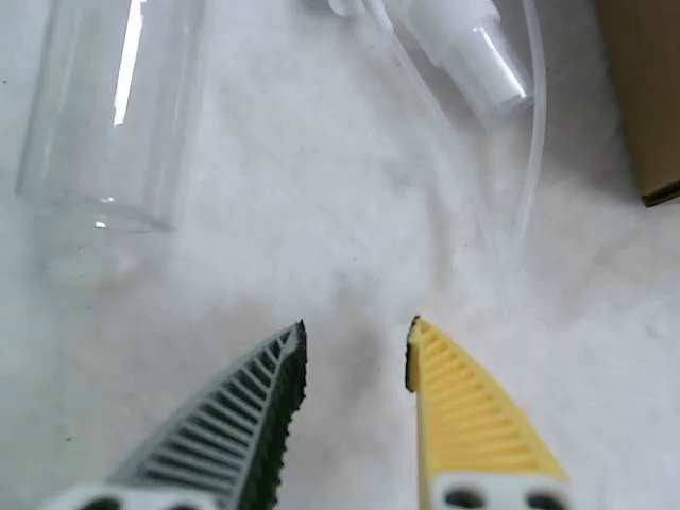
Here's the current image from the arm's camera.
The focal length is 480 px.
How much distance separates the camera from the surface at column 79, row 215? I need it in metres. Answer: From where the picture was taken, the surface at column 79, row 215 is about 0.163 metres away.
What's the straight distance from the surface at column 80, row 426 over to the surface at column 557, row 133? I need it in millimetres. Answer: The distance separating the surface at column 80, row 426 and the surface at column 557, row 133 is roughly 181 millimetres.
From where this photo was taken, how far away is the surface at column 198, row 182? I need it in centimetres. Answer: From the lens, the surface at column 198, row 182 is about 15.9 centimetres away.
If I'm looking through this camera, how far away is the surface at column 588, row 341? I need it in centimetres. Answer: The distance between the lens and the surface at column 588, row 341 is 14.9 centimetres.
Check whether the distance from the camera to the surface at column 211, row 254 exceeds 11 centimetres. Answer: Yes
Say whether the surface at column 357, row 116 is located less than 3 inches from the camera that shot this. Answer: No
